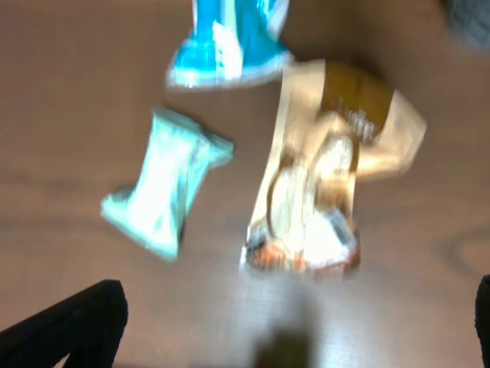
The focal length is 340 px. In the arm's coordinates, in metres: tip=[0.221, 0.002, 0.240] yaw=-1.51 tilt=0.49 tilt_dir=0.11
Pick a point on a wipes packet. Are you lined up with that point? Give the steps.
Wipes packet: pixel (147, 209)
Spot straight below the gripper: (291, 225)
Error right in the picture: about -0.135 m
Error up in the picture: about 0.013 m
Picture right, in the arm's axes = (cos(yaw), sin(yaw)) = (cos(-1.51), sin(-1.51)) = (0.061, -0.998)
Picture up, in the arm's axes = (-sin(yaw), cos(yaw)) = (0.998, 0.061)
Move = error right * picture right + error up * picture up = -0.135 * (0.061, -0.998) + 0.013 * (0.998, 0.061) = (0.005, 0.136) m
Target = tip + move = (0.221, 0.002) + (0.005, 0.136) = (0.226, 0.138) m
Distance to move = sqrt(0.005^2 + 0.136^2) = 0.136 m
Lined up (within 0.02 m)? 0.136 >= 0.02, so no
